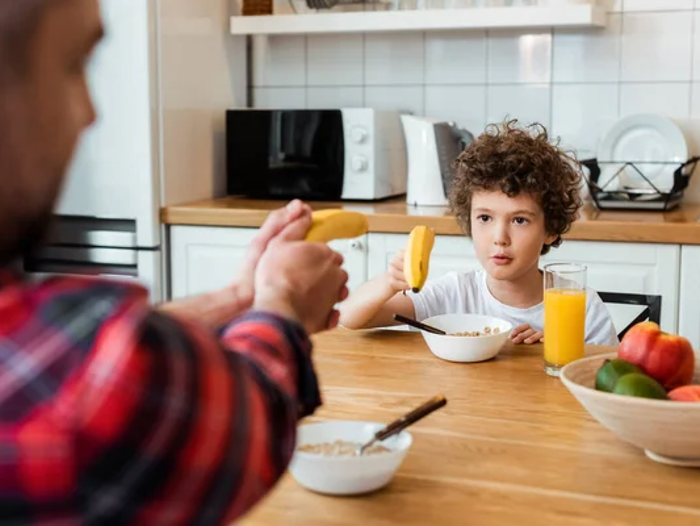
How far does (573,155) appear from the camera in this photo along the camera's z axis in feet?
10.6

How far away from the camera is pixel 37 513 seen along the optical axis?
523 mm

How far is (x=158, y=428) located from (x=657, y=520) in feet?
2.03

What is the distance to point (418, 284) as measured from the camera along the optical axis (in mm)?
1594

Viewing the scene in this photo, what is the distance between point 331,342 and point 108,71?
5.23 ft

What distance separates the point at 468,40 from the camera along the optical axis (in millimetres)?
3375

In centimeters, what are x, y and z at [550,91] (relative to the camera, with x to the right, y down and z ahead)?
(65, -56, 330)

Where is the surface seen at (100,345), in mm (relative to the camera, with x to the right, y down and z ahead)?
(-133, 44, 540)

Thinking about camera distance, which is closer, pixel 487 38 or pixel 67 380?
pixel 67 380

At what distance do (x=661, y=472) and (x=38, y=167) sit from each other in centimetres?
81

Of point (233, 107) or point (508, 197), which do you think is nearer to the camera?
point (508, 197)

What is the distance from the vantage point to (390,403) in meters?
1.38

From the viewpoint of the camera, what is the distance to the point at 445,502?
1029 millimetres

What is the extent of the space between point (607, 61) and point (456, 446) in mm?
2297

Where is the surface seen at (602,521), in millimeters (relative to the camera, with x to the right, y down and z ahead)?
(243, 249, 977)

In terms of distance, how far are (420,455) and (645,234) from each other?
1604 millimetres

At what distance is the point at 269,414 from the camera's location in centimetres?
64

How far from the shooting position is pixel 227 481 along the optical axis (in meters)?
0.58

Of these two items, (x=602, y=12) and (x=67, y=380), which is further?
(x=602, y=12)

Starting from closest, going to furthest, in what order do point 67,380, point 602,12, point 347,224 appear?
point 67,380 < point 347,224 < point 602,12

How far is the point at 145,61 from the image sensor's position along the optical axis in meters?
3.00

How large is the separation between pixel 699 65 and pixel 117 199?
6.01 feet

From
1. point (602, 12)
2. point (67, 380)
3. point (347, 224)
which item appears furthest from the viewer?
point (602, 12)
